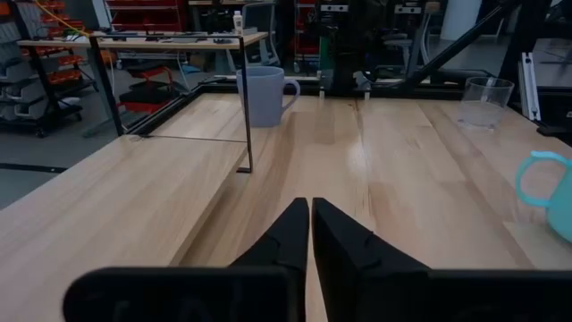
Q1. Looking at this photo, what's the depth of the handle at column 539, row 156?
A1. 0.291 m

Q2. How far in front of the end effector tip, along its axis, is the mug at column 264, row 92?
A2. 0.425 m

Q3. In which lateral direction, left or right, does the mug at column 264, row 92 sit relative to the gripper?
A3. Left

